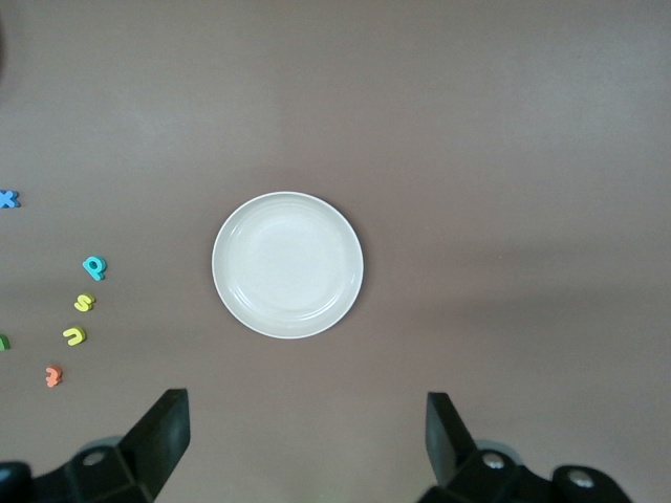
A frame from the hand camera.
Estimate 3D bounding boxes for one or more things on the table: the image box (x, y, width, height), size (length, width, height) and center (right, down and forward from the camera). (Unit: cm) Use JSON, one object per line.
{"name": "white plate", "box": [212, 192, 152, 146], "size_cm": [19.6, 19.5, 1.8], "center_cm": [-6.4, 2.2, 55.0]}

